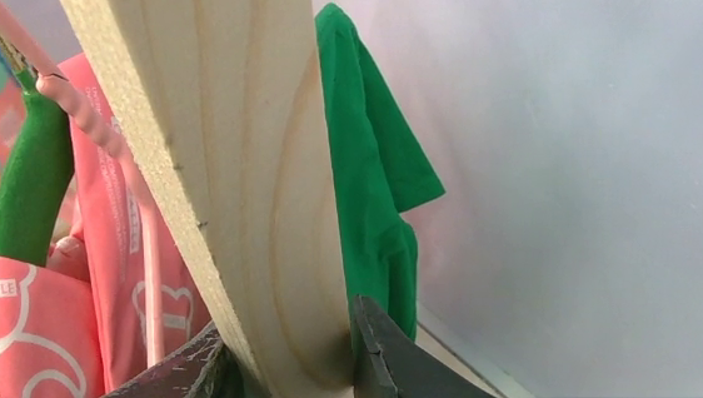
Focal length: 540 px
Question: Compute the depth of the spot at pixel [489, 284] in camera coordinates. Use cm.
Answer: 55.0 centimetres

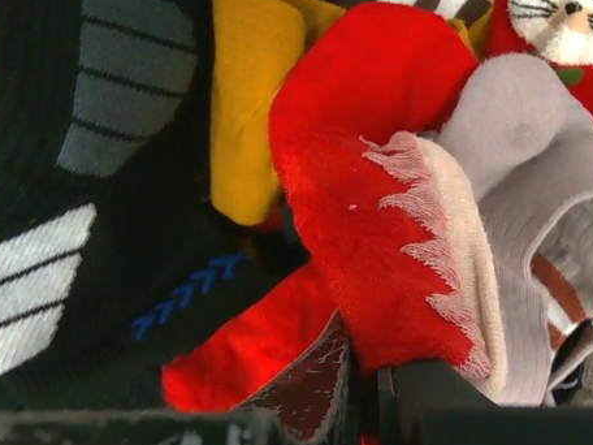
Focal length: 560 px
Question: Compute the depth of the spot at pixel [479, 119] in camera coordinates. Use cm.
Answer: 18.7 centimetres

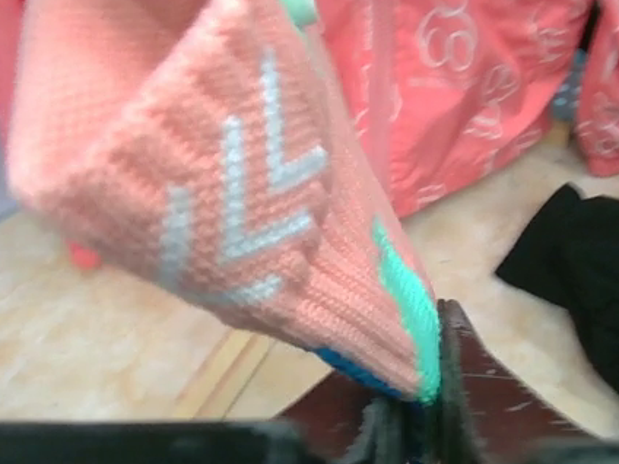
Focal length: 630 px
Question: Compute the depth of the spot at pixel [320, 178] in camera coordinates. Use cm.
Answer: 7.0 centimetres

